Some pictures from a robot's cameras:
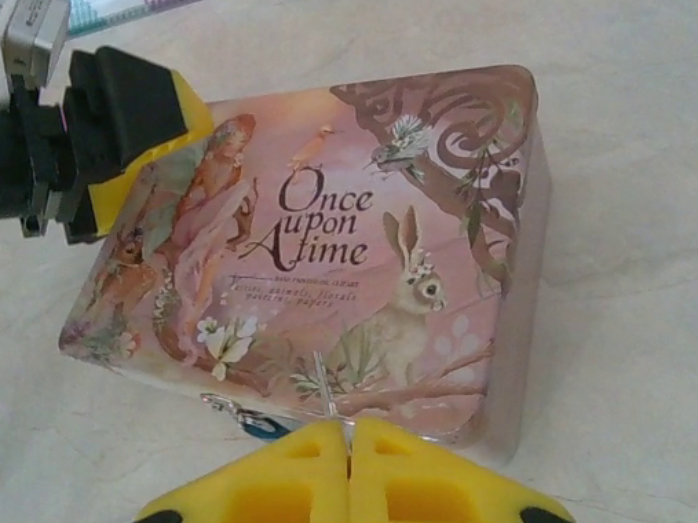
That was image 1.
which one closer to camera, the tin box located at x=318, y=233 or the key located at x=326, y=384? The key.
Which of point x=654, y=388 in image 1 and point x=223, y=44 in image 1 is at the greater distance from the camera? Point x=223, y=44 in image 1.
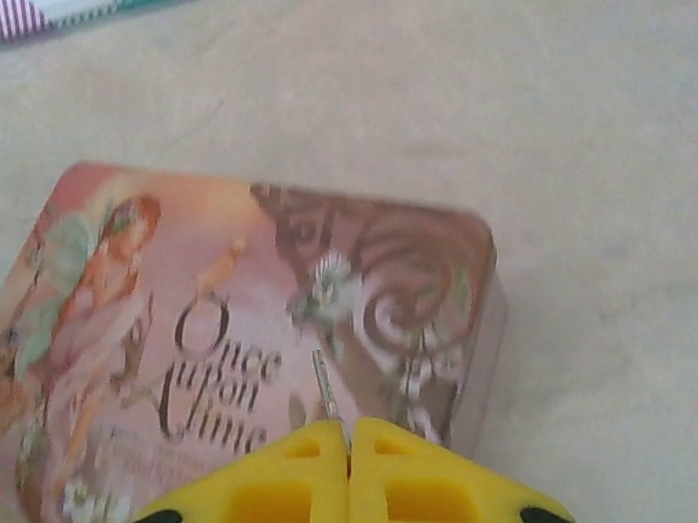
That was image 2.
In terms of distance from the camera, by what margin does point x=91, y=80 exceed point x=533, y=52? About 152 millimetres.
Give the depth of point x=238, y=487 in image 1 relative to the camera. About 71 millimetres.
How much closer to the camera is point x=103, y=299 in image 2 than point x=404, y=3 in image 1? 193 millimetres.
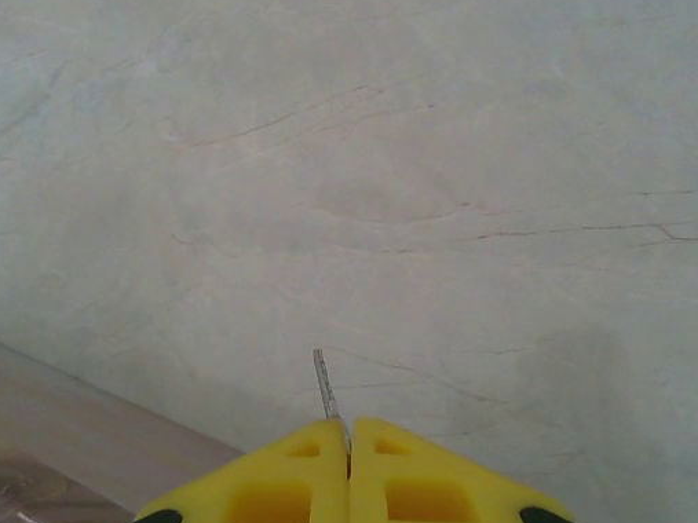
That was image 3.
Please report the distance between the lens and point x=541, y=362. About 154 millimetres.
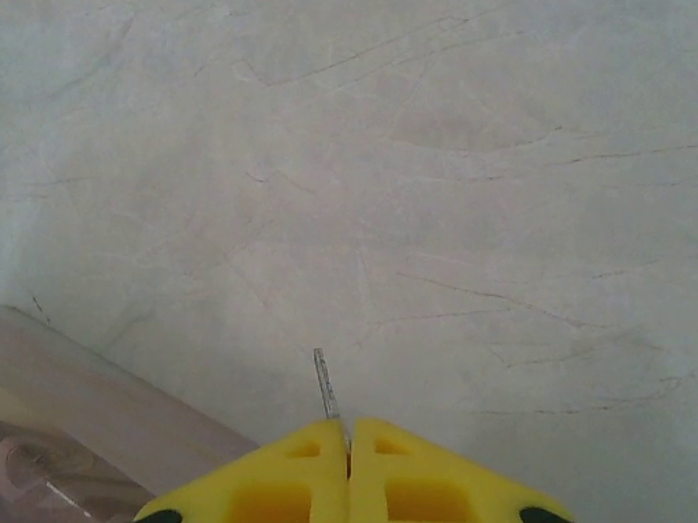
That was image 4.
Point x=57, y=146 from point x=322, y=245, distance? About 157 millimetres.
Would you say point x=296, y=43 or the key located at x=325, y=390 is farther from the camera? Point x=296, y=43.
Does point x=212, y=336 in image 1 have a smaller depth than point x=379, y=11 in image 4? No.
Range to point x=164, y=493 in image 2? About 207 millimetres.
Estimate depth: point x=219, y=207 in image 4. About 209 millimetres.
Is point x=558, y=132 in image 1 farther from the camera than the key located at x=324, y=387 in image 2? Yes.
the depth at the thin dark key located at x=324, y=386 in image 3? About 174 millimetres.
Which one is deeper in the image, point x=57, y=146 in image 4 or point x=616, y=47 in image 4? Point x=57, y=146 in image 4.
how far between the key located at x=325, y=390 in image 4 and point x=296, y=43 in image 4 About 132 millimetres.
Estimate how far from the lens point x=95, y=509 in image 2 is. About 215 millimetres.
